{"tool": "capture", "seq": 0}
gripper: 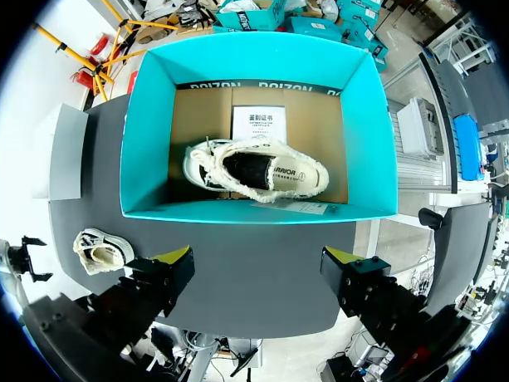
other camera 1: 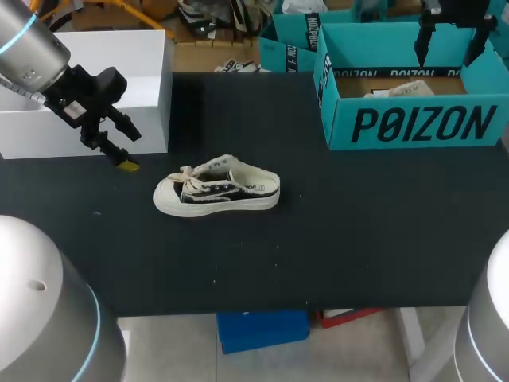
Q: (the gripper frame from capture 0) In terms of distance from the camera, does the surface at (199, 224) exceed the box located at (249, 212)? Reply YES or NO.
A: YES
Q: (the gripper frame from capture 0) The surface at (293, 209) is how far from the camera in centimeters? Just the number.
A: 24.4
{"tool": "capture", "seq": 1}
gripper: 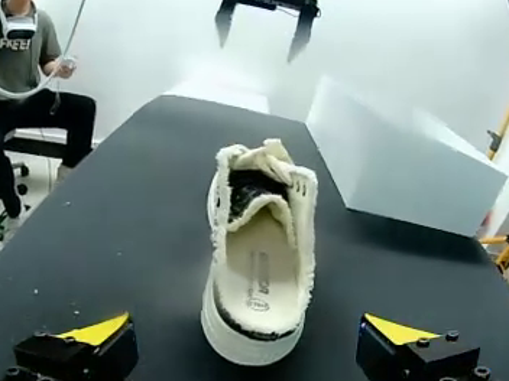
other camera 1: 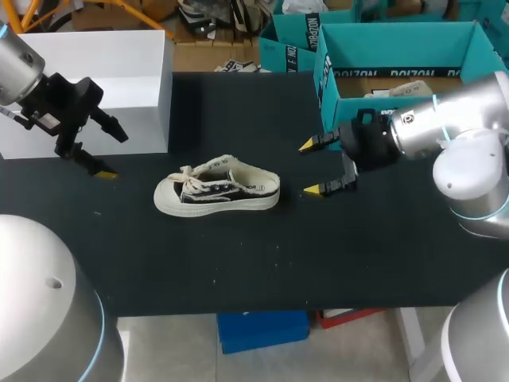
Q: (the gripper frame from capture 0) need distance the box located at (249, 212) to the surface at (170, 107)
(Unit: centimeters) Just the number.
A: 29.3
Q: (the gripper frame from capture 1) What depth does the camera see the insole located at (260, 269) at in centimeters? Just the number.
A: 24.3
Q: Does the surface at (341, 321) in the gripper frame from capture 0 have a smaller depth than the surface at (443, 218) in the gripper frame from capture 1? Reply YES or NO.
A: NO
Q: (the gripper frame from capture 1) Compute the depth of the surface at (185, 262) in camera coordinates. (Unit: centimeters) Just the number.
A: 26.7
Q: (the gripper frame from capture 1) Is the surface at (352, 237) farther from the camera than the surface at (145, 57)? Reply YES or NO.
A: NO
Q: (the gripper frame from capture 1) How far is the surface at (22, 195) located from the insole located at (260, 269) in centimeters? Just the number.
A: 168.0
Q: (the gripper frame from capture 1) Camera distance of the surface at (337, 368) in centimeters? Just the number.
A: 20.1
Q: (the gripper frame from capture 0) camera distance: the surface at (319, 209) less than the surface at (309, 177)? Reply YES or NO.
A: YES
